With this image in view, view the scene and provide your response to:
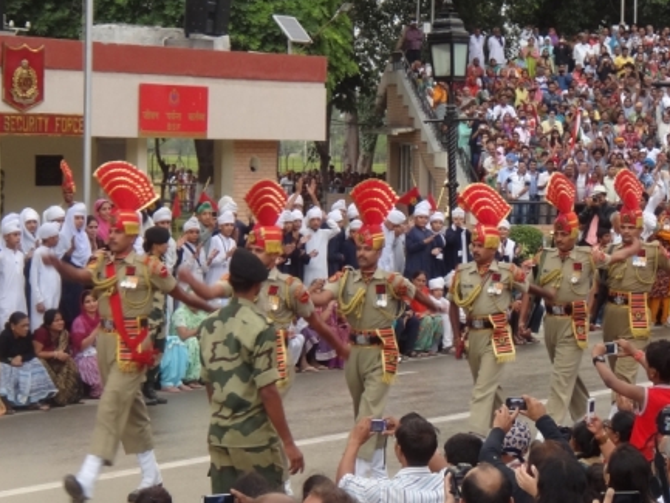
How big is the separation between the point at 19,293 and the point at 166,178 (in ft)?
64.9

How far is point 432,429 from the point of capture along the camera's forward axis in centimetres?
747

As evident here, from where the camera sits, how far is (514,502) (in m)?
7.25

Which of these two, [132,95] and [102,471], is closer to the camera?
[102,471]

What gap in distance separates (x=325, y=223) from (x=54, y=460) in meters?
8.33

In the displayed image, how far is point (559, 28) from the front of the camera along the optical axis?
4385cm

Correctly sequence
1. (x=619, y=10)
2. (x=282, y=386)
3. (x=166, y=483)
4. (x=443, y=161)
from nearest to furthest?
(x=282, y=386) → (x=166, y=483) → (x=443, y=161) → (x=619, y=10)

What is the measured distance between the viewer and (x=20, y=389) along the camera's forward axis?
50.5 ft

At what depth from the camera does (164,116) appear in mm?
28008

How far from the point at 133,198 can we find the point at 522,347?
31.8 feet

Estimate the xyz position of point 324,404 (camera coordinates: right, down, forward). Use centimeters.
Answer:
(-11, 156, 1607)

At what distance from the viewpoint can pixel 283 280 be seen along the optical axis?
1180 centimetres

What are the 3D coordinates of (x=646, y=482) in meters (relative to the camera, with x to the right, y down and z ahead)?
(1.34, 0.99, 6.77)

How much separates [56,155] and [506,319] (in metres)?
16.6

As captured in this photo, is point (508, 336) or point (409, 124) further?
point (409, 124)

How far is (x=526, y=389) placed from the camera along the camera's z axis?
17.0 m

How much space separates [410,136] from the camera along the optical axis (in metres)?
35.8

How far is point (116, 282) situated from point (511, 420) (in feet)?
15.0

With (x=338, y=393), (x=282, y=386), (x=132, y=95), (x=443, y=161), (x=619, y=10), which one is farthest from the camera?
(x=619, y=10)

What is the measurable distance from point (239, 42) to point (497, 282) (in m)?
21.2

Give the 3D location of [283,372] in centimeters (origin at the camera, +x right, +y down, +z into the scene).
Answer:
(-35, 82, 1074)

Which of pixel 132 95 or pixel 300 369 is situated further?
pixel 132 95

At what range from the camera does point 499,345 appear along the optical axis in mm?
13167
